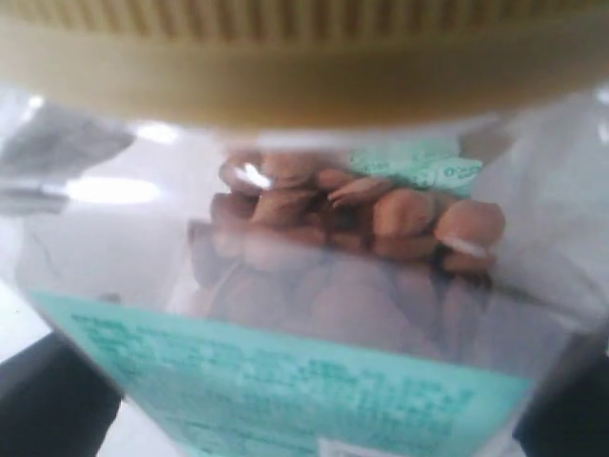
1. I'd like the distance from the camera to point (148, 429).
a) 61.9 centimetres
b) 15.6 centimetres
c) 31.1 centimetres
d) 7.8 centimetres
b
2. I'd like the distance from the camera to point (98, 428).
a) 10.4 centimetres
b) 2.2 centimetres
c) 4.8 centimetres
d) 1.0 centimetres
a
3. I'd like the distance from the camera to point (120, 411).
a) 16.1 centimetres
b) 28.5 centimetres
a
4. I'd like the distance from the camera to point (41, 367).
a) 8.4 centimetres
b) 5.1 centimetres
a
